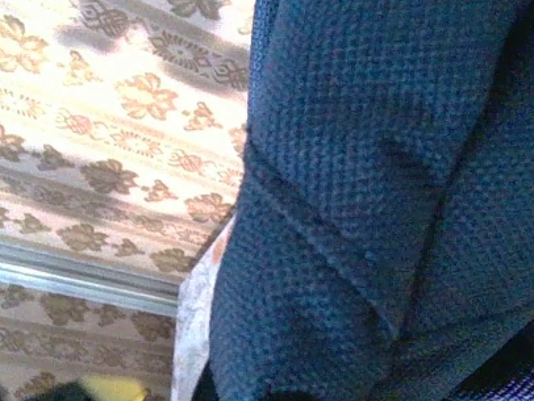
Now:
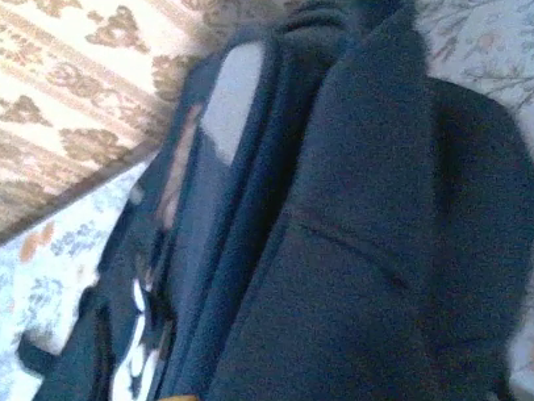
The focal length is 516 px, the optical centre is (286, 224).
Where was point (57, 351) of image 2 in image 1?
hidden
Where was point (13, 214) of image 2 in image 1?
[202, 234]
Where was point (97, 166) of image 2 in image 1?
hidden
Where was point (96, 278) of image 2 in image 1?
hidden
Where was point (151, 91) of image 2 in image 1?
hidden
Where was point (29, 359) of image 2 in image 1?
hidden
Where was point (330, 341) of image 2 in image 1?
moved
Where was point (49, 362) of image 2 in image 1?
hidden
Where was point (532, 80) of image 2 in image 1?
out of view
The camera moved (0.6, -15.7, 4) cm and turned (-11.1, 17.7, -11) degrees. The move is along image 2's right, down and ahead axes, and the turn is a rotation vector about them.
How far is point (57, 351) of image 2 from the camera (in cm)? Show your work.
Match in image 1: hidden, so can't triangulate
Depth ≈ 46.9 cm
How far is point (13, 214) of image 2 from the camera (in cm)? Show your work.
Match in image 1: (202, 234)
Lens distortion: small
Without the rotation = (202, 234) rotated by (11.1, -17.7, 11) degrees = (31, 93)
Parallax in y = 93 - 214 = -121 px
Pixels from centre = 93 - 224 = -131 px
Depth = (focal length * move down - pixels from centre * move ahead) / parallax = (516 * (-15.7) - (-131) * 4) / (-121) = (-8101.2 - (-524)) / (-121) = -7577.2 / (-121) = 62.6 cm
